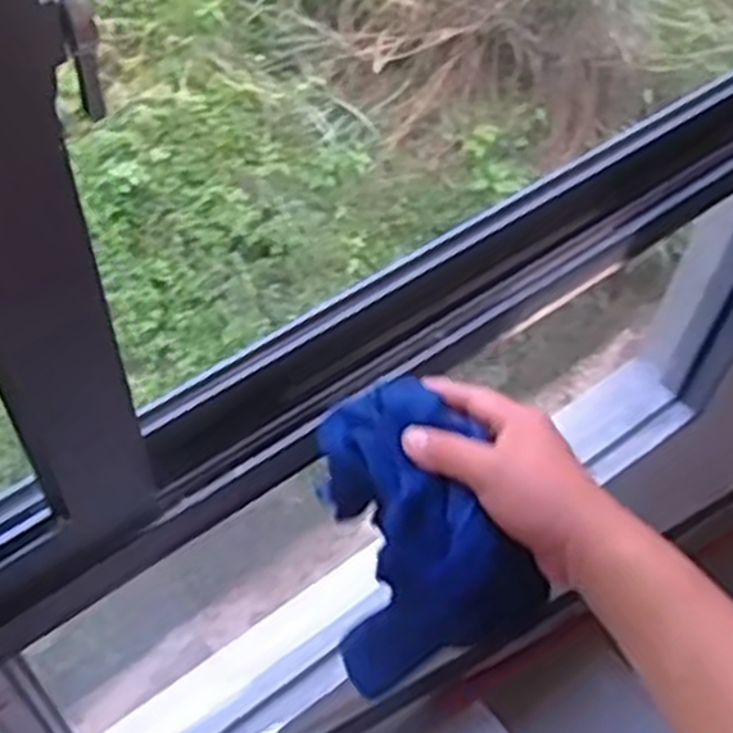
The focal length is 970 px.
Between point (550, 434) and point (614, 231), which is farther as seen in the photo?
point (614, 231)

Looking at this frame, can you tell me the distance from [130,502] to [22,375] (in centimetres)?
15.6

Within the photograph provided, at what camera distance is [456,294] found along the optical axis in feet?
2.557

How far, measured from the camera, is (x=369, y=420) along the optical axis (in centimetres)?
58.0

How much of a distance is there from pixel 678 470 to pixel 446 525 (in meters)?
1.853

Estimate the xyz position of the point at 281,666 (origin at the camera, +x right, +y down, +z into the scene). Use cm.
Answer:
(-10.3, 35.8, 118.7)

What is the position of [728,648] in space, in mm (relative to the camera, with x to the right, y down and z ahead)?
(164, 128, 466)

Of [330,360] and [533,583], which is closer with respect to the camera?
[533,583]

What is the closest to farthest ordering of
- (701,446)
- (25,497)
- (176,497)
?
(25,497)
(176,497)
(701,446)

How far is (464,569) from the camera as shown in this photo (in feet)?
1.768

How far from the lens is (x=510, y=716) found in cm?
152.4

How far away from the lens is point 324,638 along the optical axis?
1201 millimetres

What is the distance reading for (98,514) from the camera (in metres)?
0.596

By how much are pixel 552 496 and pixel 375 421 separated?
11.5cm

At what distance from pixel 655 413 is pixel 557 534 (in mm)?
1011

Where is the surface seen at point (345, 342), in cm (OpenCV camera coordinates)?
(-1.6, -1.9, 76.0)

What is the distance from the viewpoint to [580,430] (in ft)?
4.856

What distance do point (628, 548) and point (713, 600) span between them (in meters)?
0.043

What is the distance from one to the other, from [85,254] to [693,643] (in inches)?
13.15

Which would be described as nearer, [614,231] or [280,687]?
[614,231]

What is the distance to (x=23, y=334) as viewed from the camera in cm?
44.9

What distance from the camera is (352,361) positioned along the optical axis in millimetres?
754

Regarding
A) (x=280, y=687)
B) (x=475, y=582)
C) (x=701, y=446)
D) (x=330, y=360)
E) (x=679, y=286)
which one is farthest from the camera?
(x=701, y=446)
